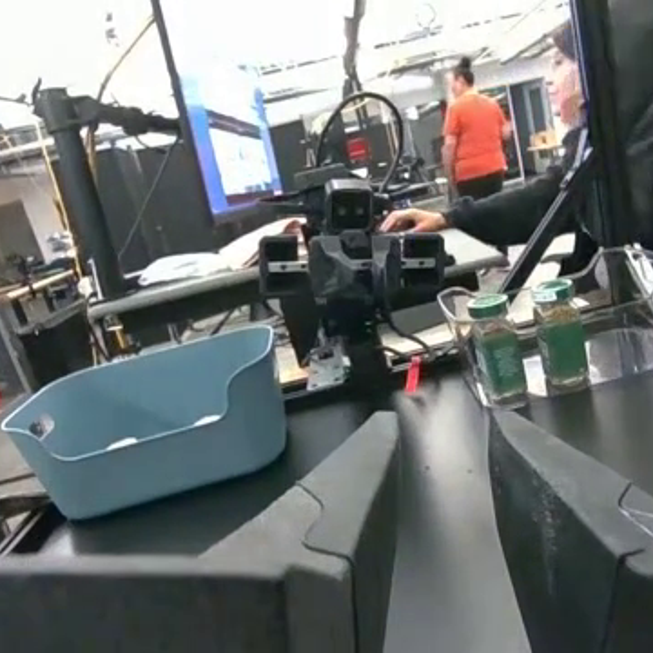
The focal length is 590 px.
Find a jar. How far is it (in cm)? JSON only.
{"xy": [492, 329], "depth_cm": 62.3}
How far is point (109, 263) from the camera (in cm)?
112.8
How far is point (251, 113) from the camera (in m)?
1.41
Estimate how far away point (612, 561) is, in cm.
5.9
